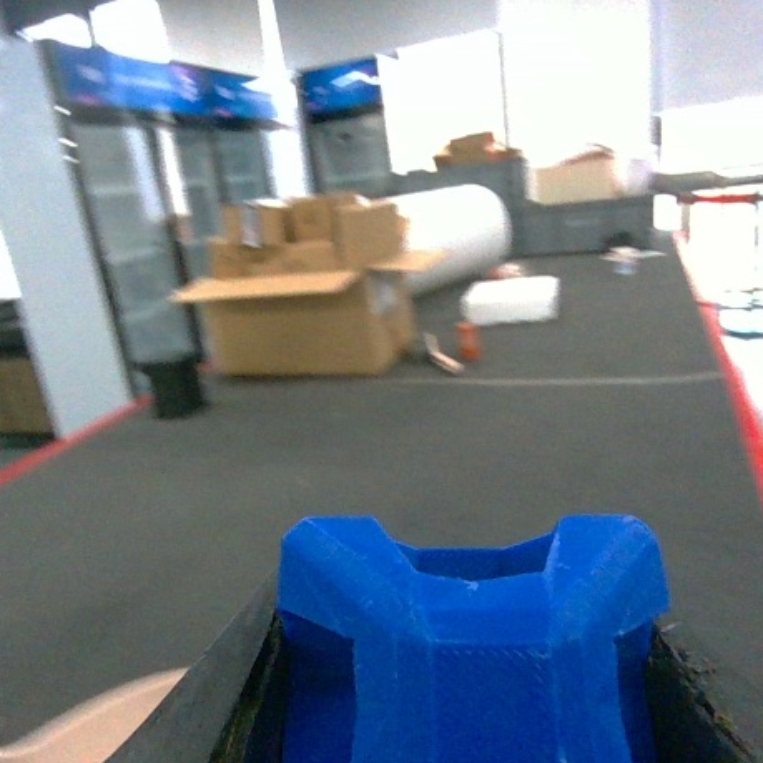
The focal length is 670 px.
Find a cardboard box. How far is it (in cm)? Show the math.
Location: (366, 228)
Edges: (365, 206), (373, 264)
Size in the image = sqrt((373 - 365)**2 + (264 - 206)**2) = 59 px
True size ~ 13.0 cm
Depth = focal length * true size / size in the image = 670 * 13.0 / 59 = 147.6 cm
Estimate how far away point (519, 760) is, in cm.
6.2
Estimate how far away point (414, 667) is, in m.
0.066
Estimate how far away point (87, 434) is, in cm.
140.5
